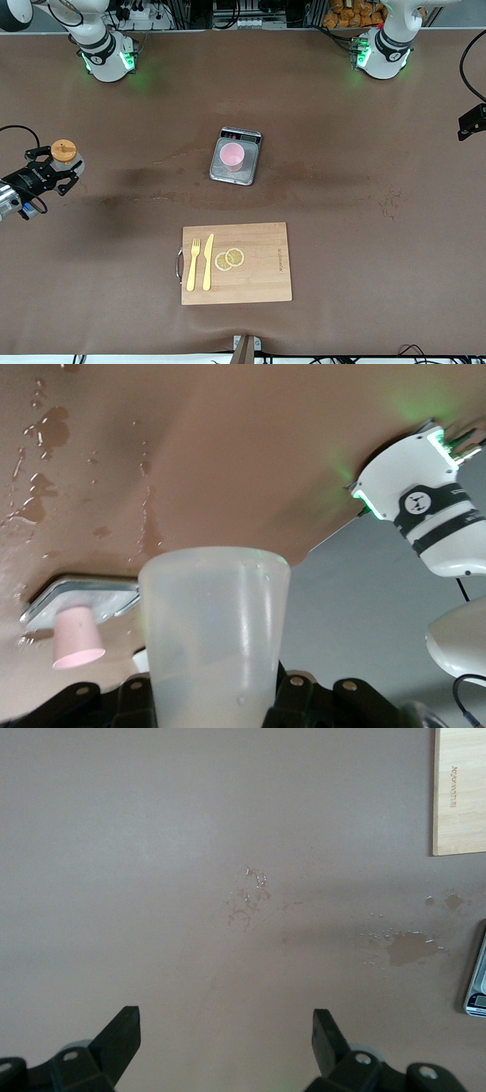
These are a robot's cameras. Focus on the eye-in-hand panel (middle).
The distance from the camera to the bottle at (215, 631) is 11 centimeters.
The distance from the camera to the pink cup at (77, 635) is 47 centimeters.
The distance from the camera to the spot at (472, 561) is 44 centimeters.
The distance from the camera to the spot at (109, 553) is 48 centimeters.
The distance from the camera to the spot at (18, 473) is 29 centimeters.
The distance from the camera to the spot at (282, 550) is 79 centimeters.
